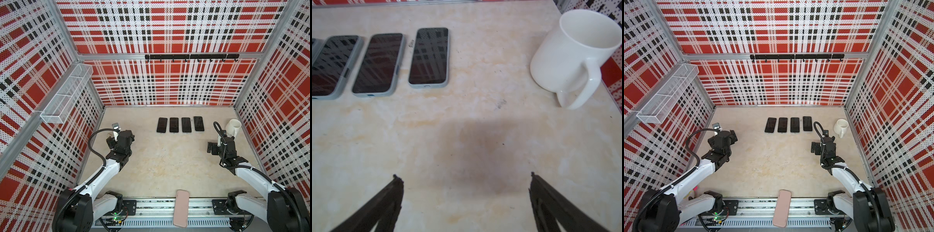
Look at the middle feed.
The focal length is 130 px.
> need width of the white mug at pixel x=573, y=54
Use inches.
Roughly 3.4 inches.
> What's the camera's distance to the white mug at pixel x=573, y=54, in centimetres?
Roughly 17.0 centimetres.
